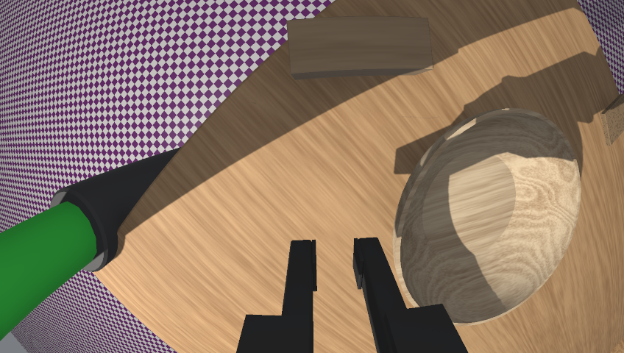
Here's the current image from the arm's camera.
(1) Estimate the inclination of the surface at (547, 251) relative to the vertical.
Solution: 18°
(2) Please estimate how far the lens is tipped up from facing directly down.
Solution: 13°
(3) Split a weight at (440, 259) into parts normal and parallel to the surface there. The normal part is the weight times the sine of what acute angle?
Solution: 54°
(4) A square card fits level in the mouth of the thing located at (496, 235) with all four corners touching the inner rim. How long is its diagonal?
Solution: 0.158 m
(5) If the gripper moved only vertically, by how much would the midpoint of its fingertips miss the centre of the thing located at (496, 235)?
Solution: 0.119 m
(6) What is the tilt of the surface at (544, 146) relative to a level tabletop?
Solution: 62°
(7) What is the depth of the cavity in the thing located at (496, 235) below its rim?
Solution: 0.050 m
